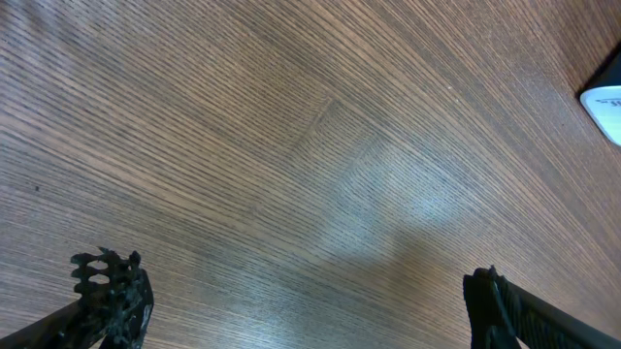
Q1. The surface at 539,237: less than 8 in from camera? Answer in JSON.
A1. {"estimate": false}

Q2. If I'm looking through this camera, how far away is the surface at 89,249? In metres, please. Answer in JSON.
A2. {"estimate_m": 0.163}

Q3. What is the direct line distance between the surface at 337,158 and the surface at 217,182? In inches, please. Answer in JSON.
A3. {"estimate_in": 2.7}

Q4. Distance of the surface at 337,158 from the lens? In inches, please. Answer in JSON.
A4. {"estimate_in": 7.3}

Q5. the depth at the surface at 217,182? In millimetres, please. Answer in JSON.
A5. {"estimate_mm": 171}

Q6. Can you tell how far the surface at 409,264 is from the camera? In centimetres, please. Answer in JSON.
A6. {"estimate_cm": 23.7}

